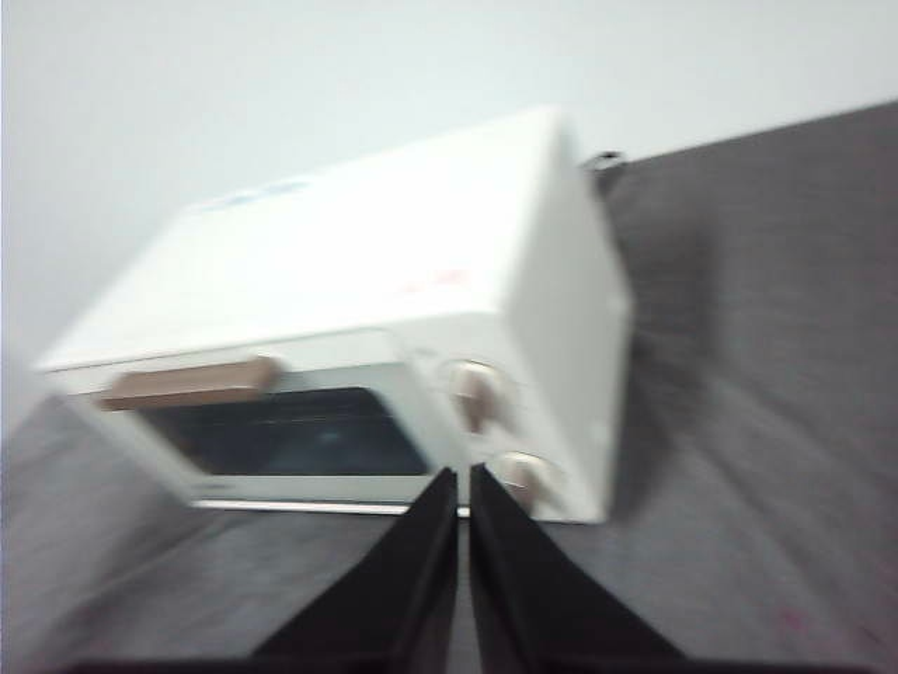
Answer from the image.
### How far does the hand need to go straight ahead to be even with the beige bar handle?
21.3 cm

### Q: lateral offset of the beige bar handle from the end effector's fingertips.
left 12.6 cm

